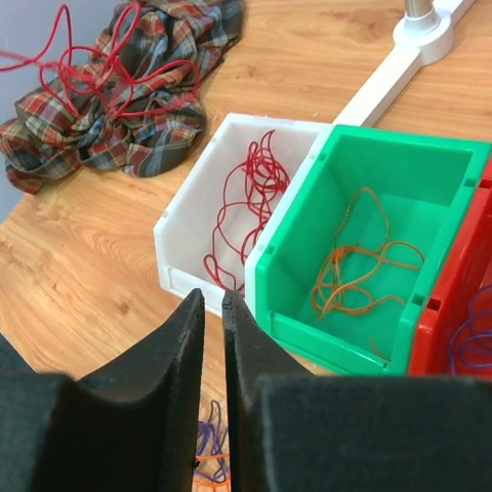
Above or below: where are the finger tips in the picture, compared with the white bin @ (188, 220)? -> In the picture, the finger tips are below the white bin @ (188, 220).
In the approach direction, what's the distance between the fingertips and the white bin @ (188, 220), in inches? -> I'd say 8.3 inches.
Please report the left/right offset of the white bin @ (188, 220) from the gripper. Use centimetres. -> My estimate is 3.9 centimetres to the left.
